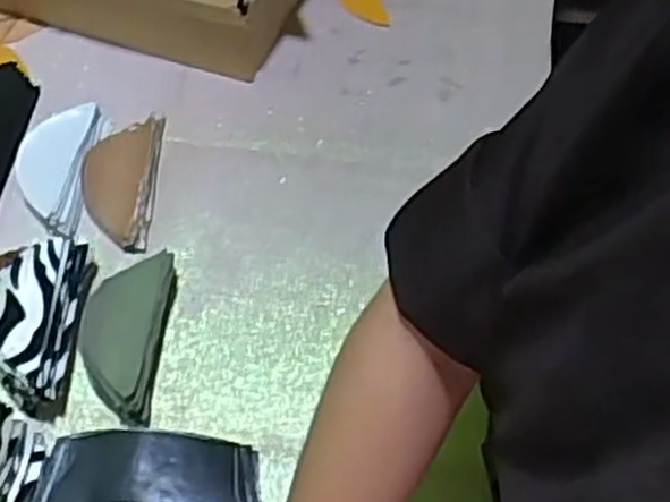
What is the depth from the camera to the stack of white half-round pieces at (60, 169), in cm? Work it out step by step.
Edge pixels: (89, 102), (60, 236)
Real span across the view ≈ 11.6 cm
Span in pixels = √((89 - 60)² + (236 - 102)²) = 137 px
Focal length ≈ 870 px
Distance = focal length × real span / span in pixels = 870 × 11.6 / 137 = 73.7 cm
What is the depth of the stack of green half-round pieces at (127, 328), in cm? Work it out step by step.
Edge pixels: (163, 250), (126, 425)
Real span across the view ≈ 13.4 cm
Span in pixels = √((163 - 126)² + (425 - 250)²) = 179 px
Distance = focal length × real span / span in pixels = 870 × 13.4 / 179 = 65.1 cm
